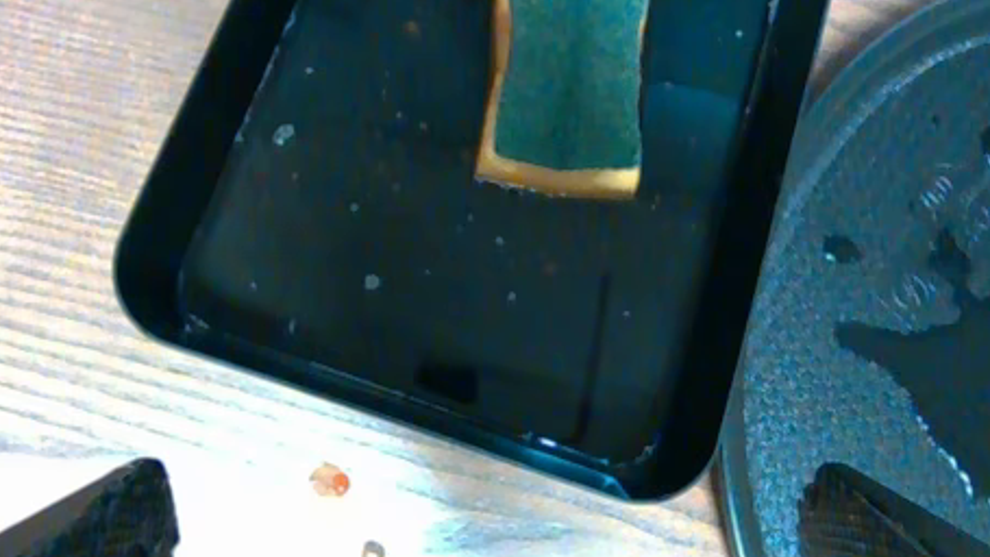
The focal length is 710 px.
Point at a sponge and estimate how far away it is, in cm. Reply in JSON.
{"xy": [562, 140], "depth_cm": 23.5}
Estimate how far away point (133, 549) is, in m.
0.088
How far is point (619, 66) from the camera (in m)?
0.241
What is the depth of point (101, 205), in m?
0.246
